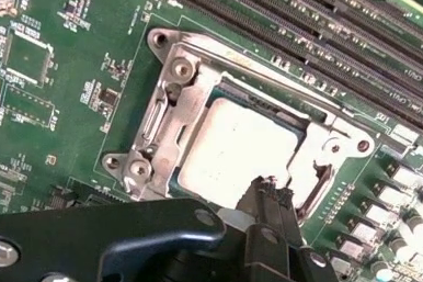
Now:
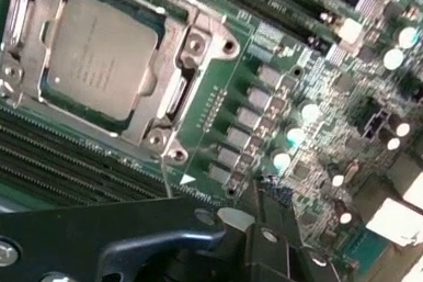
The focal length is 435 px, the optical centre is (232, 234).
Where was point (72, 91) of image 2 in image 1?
[202, 189]
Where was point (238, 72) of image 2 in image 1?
[368, 169]
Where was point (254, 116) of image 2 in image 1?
[382, 212]
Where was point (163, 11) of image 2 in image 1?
[305, 115]
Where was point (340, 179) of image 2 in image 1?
out of view
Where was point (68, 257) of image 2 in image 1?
on the gripper
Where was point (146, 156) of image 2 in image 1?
hidden
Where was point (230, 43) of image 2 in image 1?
[364, 142]
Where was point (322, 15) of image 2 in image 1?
out of view
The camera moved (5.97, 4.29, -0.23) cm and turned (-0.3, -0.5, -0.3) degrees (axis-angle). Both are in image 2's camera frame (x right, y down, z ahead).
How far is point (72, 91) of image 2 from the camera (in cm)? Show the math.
Match in image 1: (202, 189)
Lens distortion: small
Without the rotation = (202, 189) rotated by (0.3, 0.5, 0.3) degrees = (206, 187)
Disparity in x = 206 − 72 = 134 px
Pixels from centre = 206 − 232 = -26 px
Depth = (focal length × move right − pixels from centre × move ahead) / disparity = (435 × 5.97 − (-26) × (-0.23)) / 134 = (2596.95 − 5.98) / 134 = 2590.97 / 134 = 19.3 cm
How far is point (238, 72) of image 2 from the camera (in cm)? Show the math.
Match in image 1: (368, 169)
Lens distortion: small
Without the rotation = (368, 169) rotated by (0.3, 0.5, 0.3) degrees = (373, 167)
Disparity in x = 373 − 238 = 135 px
Pixels from centre = 373 − 232 = 141 px
Depth = (focal length × move right − pixels from centre × move ahead) / disparity = (435 × 5.97 − 141 × (-0.23)) / 135 = (2596.95 − (-32.43)) / 135 = 2629.38 / 135 = 19.5 cm
